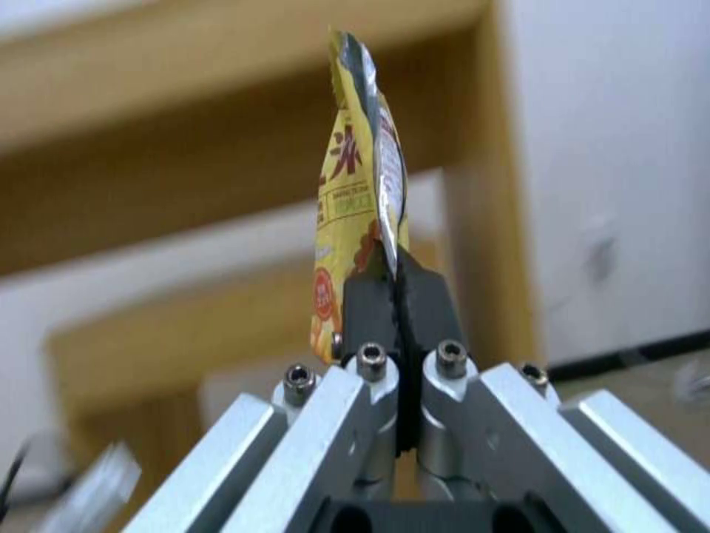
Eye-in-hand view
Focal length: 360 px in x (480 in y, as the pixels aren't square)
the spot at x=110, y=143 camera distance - 0.505 metres
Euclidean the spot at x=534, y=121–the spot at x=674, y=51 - 0.428 metres
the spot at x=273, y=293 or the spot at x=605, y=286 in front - The spot at x=273, y=293
